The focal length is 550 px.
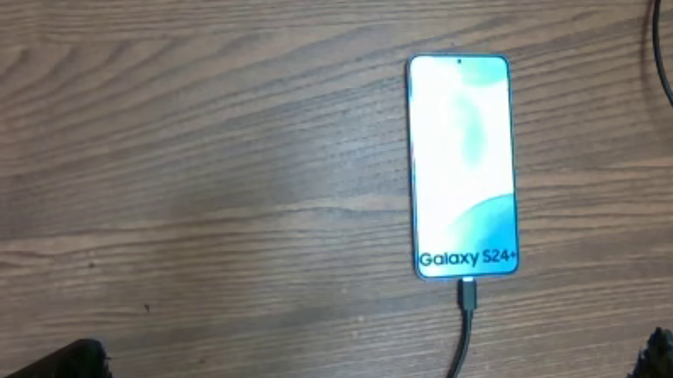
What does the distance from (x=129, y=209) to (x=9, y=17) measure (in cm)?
14.9

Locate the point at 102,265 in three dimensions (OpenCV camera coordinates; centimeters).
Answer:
(-15.2, 5.0, 37.3)

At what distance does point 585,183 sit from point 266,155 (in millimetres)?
238

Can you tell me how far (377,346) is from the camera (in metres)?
0.385

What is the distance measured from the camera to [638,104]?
1.345ft

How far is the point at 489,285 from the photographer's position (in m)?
0.394

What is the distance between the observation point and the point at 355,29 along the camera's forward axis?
15.54 inches

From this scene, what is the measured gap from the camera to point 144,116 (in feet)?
1.248

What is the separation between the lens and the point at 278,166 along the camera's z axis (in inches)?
15.18

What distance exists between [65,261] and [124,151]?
80mm

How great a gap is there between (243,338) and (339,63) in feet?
0.660

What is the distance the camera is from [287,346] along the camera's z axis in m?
0.381

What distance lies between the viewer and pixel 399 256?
0.389 meters

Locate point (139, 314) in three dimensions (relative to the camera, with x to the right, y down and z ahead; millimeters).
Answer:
(-128, 82, 374)

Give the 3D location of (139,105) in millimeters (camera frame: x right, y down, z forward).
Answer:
(-131, -56, 380)

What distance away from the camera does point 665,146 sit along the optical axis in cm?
41.0

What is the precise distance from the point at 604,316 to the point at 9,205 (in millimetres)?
421

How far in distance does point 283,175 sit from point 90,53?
0.152 m
